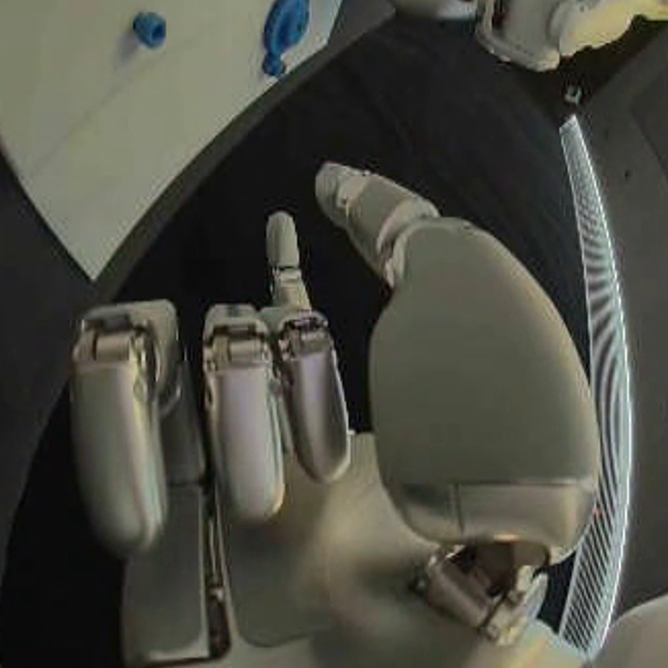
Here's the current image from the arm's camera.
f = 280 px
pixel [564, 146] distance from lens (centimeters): 162
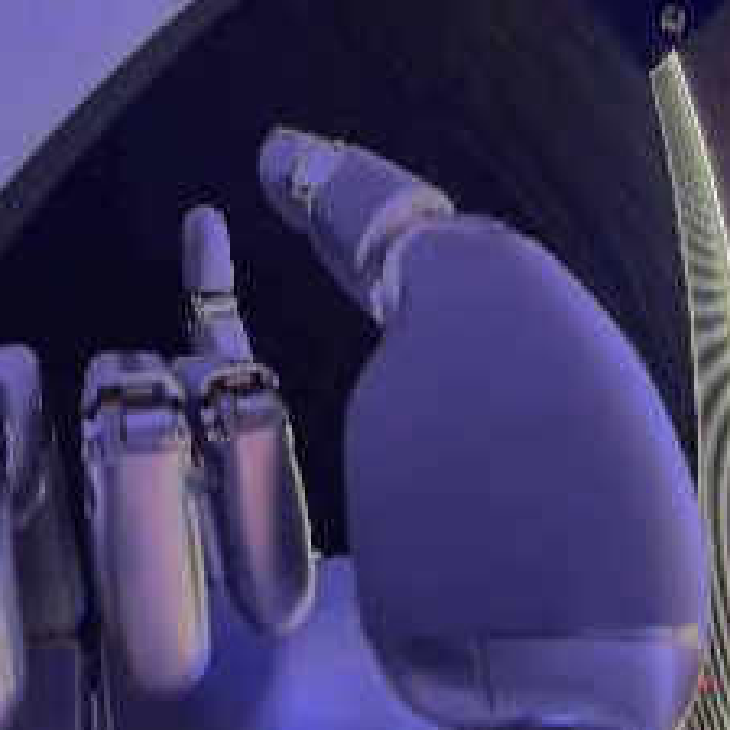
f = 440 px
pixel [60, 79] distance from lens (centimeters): 17
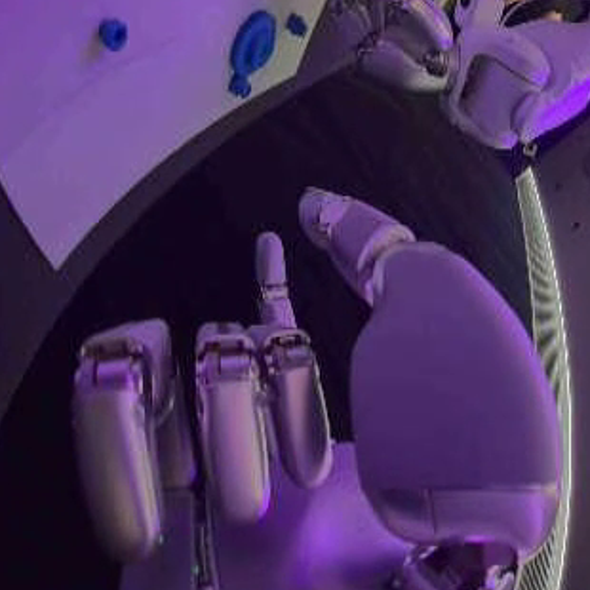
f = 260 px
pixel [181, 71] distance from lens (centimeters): 17
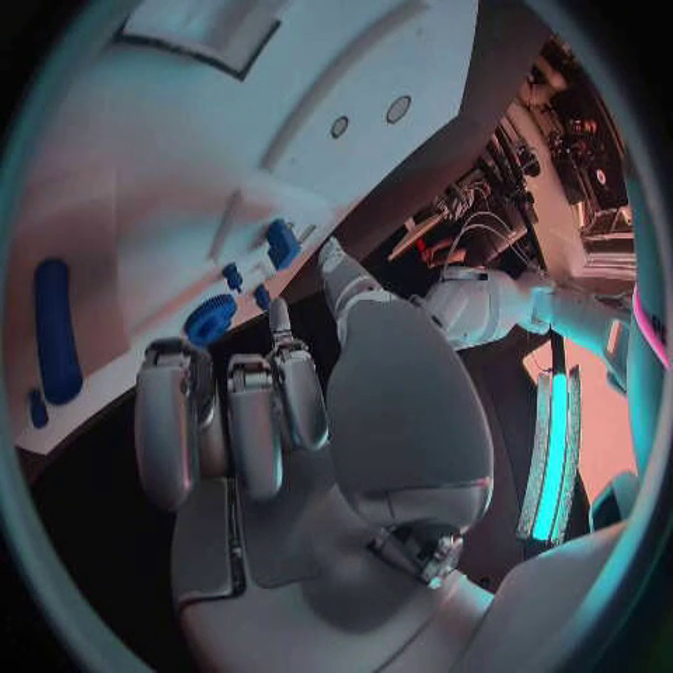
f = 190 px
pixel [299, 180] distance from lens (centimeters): 11
